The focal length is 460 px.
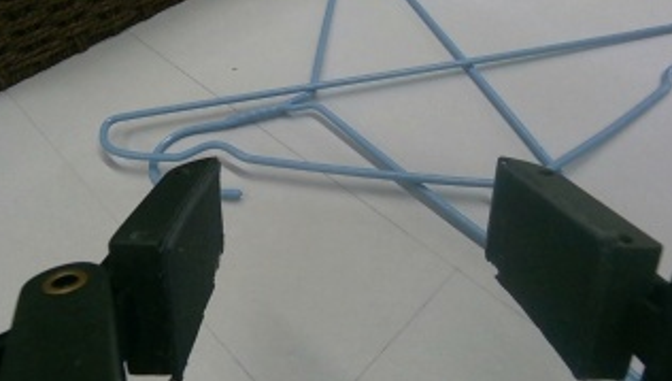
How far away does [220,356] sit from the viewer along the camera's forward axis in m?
0.185

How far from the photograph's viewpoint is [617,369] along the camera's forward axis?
0.251ft

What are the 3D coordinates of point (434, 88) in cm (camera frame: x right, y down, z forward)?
(5.9, -6.2, 28.0)

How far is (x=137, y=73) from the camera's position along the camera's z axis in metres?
0.299

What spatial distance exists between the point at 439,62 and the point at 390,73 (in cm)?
3.3

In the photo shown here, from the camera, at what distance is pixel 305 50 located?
0.308 m

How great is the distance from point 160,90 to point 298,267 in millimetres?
158

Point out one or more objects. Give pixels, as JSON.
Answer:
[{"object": "hangers", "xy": [311, 98]}]

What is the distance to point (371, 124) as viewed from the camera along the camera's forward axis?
0.263m

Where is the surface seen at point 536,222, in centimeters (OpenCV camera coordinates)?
(3.7, 0.6, 8.7)

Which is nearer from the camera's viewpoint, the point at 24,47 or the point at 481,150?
the point at 481,150

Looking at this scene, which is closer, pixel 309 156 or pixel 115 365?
pixel 115 365

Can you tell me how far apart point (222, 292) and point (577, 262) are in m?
0.157

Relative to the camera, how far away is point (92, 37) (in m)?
0.315

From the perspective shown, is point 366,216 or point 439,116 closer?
point 366,216

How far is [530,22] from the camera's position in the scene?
12.49 inches

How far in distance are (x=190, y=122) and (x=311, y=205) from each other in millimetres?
97

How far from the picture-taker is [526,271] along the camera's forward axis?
91 millimetres
